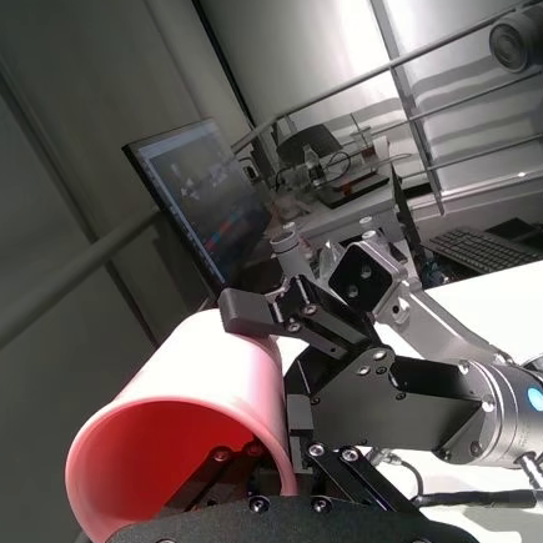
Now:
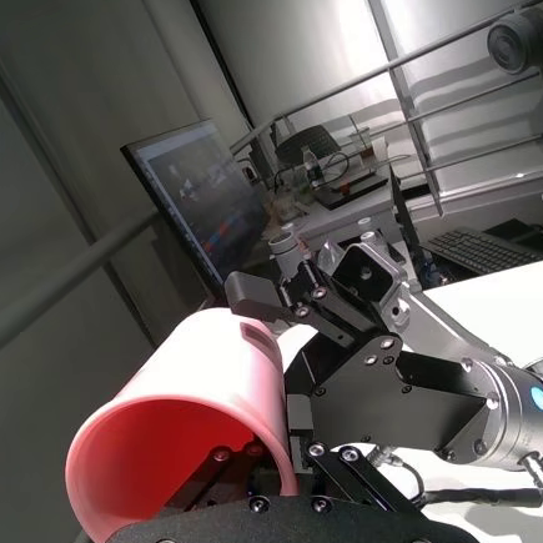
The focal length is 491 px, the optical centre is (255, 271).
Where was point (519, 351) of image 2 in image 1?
[520, 348]
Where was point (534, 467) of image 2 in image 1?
[530, 467]
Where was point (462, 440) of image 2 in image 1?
[459, 441]
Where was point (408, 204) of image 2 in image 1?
[410, 203]
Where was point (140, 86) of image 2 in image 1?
[141, 86]
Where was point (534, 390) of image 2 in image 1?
[531, 390]
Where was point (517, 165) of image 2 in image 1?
[519, 164]
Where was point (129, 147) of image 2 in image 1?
[130, 147]
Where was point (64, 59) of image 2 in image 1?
[66, 58]
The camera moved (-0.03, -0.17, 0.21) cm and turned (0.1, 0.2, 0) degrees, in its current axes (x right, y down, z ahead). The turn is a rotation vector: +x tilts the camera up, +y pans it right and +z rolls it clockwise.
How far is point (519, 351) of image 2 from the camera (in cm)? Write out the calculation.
Match in image 1: (520, 348)
Lens distortion: small
Corrected for the turn = (520, 348) rotated by (-0.1, -0.2, 0) degrees = (518, 349)
Parallax in y = 349 - 351 = -2 px, too small to triangulate
Depth by eye: about 52.4 cm
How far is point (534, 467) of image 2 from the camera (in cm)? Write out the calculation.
Match in image 1: (530, 467)
Lens distortion: small
Corrected for the turn = (530, 467) rotated by (-0.1, -0.2, 0) degrees = (528, 468)
Parallax in x = 528 - 534 = -6 px, too small to triangulate
Depth by eye: about 25.8 cm
